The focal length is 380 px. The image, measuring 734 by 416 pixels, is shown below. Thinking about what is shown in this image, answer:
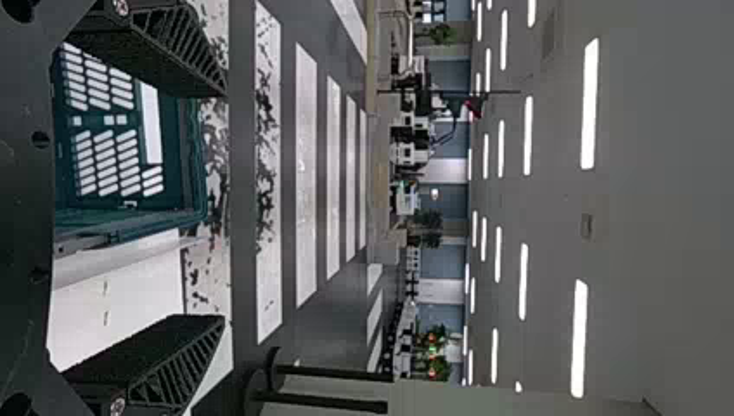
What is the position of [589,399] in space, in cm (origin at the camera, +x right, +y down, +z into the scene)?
(161.6, 140.7, 270.4)

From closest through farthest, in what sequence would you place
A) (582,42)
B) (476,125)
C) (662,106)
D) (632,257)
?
1. (662,106)
2. (632,257)
3. (582,42)
4. (476,125)

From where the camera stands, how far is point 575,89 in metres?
4.138

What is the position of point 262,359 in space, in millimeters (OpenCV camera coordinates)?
(-726, 1062, 2587)

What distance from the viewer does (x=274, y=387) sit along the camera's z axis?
2.715 m

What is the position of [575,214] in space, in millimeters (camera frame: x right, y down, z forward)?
(2279, 86, 4086)

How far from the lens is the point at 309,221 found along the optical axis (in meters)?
3.487

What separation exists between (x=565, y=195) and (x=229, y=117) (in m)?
3.894

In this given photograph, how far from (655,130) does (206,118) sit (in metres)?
2.967

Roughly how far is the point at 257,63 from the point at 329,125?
173.3 cm

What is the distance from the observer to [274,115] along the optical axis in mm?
2695

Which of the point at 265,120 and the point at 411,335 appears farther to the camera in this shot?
the point at 411,335

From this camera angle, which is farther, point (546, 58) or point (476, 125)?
point (476, 125)

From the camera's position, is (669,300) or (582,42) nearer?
(669,300)

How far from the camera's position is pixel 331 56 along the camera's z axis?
4.116 metres

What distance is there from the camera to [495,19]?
29.678ft

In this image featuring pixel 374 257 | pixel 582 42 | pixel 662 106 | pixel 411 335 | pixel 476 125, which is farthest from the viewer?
pixel 476 125

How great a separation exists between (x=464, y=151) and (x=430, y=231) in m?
3.139

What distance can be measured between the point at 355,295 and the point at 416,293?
331.95 inches

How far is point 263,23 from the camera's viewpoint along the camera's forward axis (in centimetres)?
249.3

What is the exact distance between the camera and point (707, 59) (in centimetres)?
217.9

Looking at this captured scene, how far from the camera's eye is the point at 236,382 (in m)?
2.239

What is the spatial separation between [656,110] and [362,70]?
420.6cm
